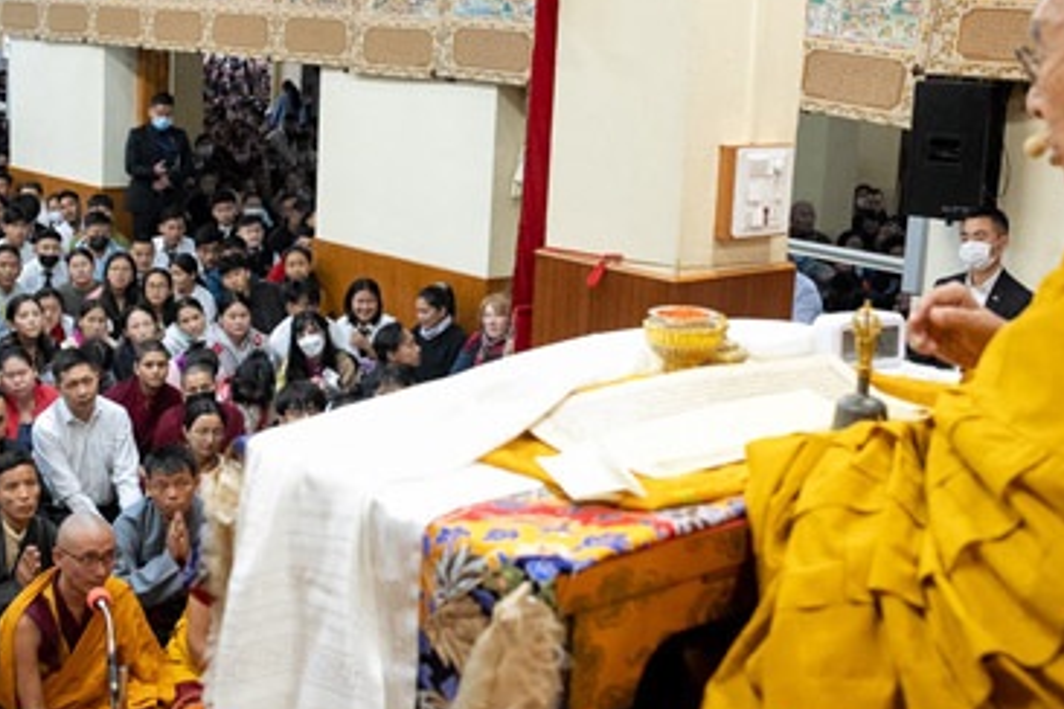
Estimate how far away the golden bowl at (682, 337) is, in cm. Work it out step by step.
Edge pixels: (645, 337), (730, 337)
Actual size ≈ 13.1 cm
Size in the image = 730 - 645 = 85 px
Focal length ≈ 1580 px
Depth = focal length · actual size / size in the image = 1580 · 13.1 / 85 = 243.5 cm
